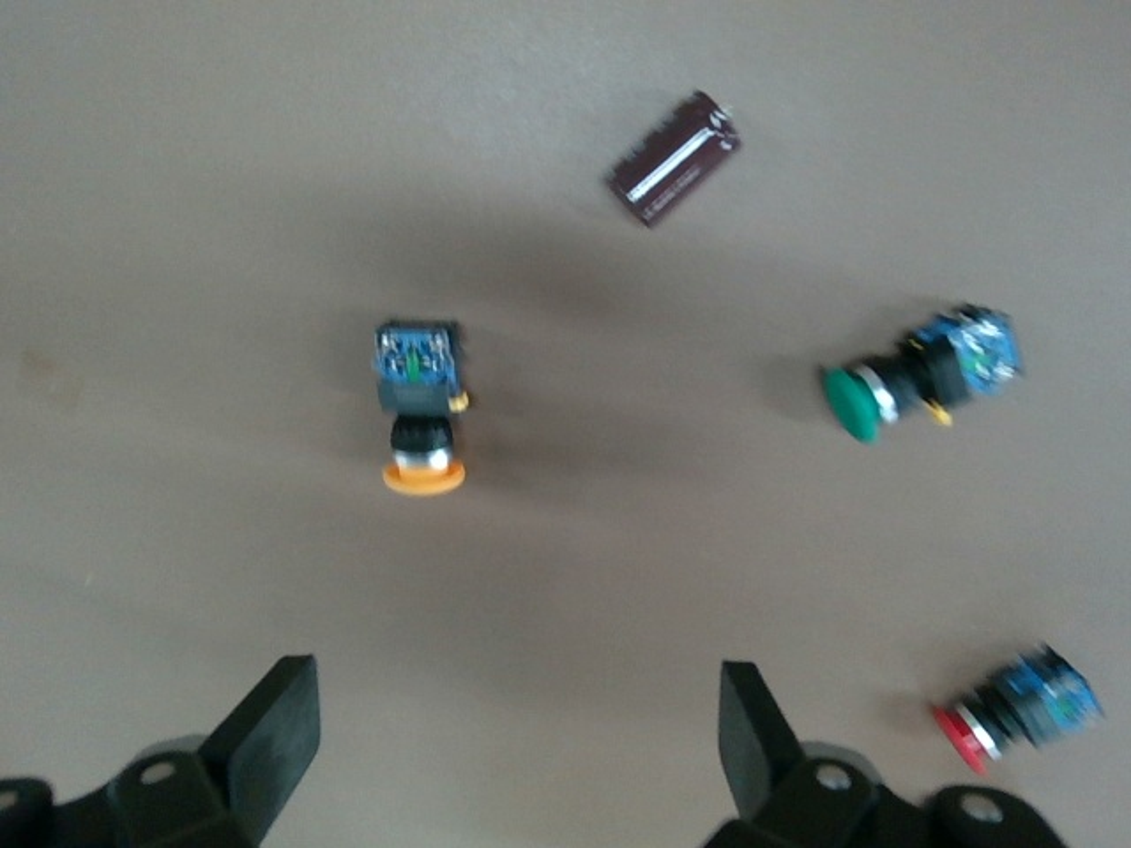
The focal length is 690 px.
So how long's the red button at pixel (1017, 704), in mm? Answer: 78 mm end to end.
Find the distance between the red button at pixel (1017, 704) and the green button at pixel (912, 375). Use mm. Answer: Straight line: 212 mm.
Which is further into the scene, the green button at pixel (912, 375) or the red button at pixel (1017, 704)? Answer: It's the red button.
